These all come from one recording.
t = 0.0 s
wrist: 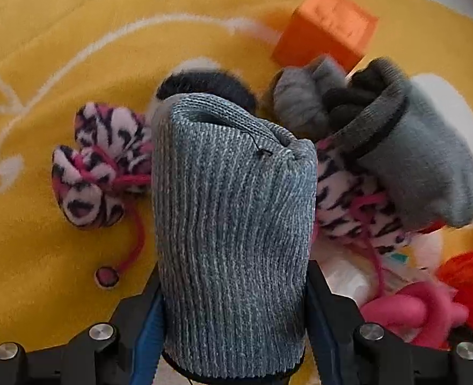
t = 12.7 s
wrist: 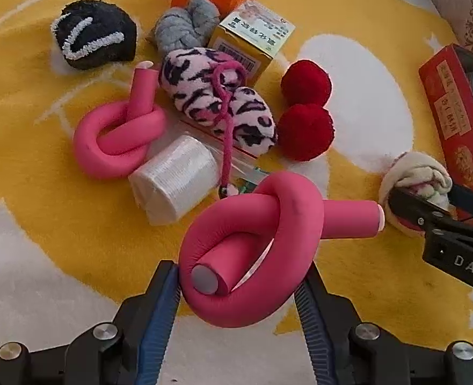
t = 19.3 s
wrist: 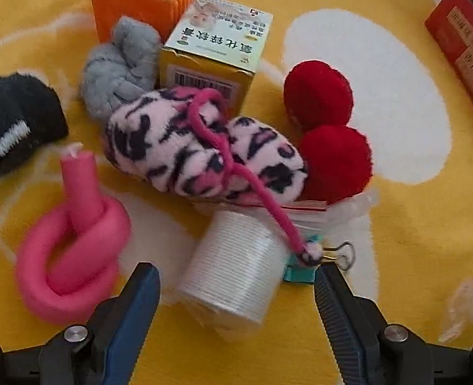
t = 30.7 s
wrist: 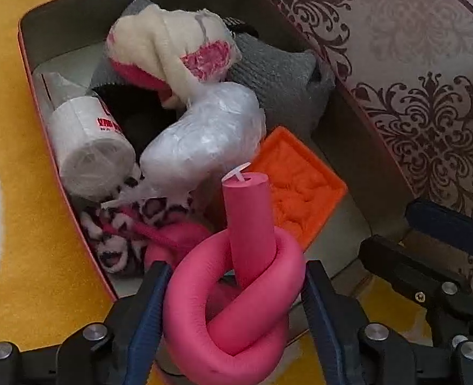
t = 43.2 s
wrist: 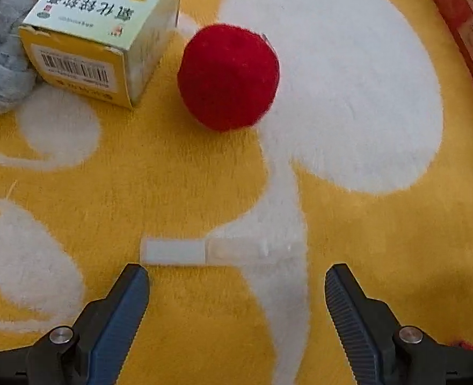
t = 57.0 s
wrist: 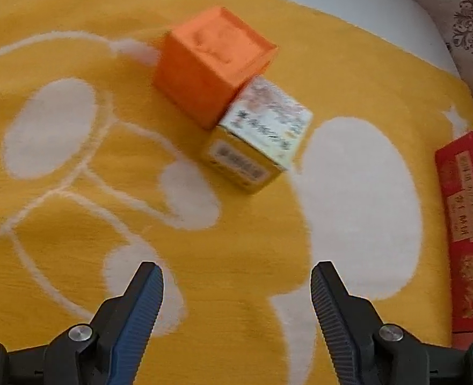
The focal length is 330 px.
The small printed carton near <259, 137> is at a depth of 17.8 cm.
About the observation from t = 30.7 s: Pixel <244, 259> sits 10.7 cm from the camera.
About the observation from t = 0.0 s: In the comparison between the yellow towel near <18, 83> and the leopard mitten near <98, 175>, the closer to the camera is the leopard mitten.
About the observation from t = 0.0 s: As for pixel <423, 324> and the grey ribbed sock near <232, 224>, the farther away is pixel <423, 324>.
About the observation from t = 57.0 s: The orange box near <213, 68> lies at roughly 17.5 cm from the camera.
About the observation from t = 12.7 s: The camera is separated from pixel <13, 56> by 19.4 cm.
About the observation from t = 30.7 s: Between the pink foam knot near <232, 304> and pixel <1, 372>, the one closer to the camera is pixel <1, 372>.
